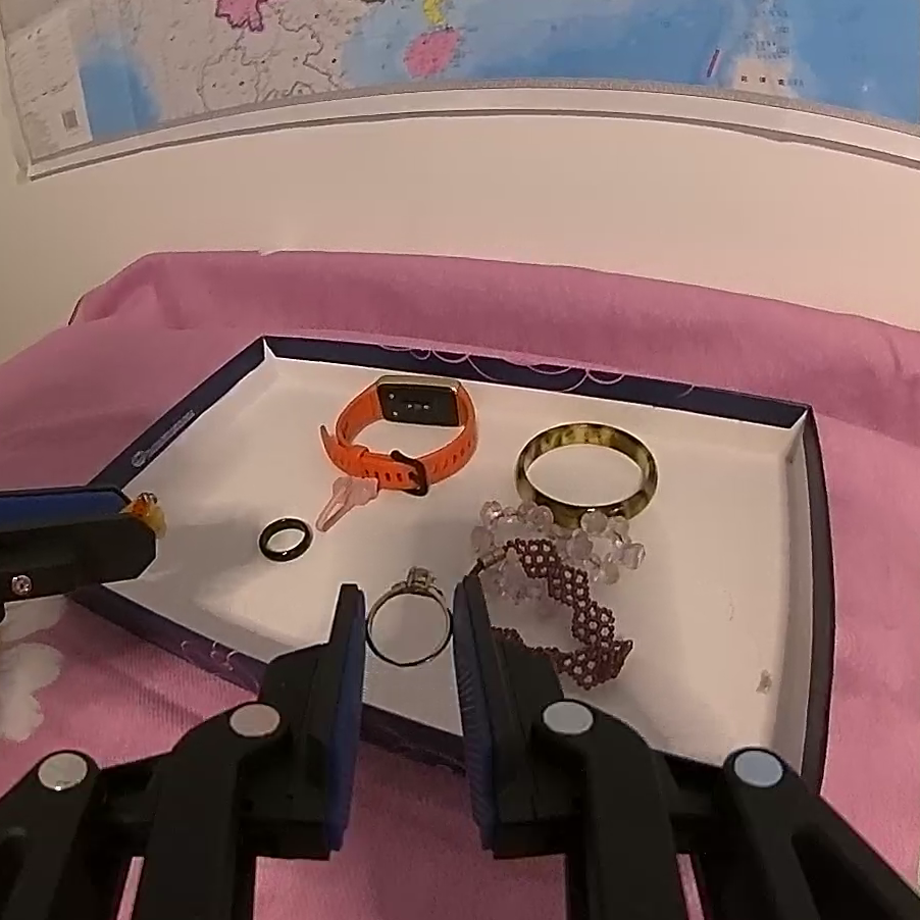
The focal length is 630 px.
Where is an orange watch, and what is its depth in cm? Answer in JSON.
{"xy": [398, 399], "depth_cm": 31.1}
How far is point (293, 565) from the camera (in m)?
0.252
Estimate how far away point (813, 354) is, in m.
0.286
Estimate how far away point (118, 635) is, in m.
0.230
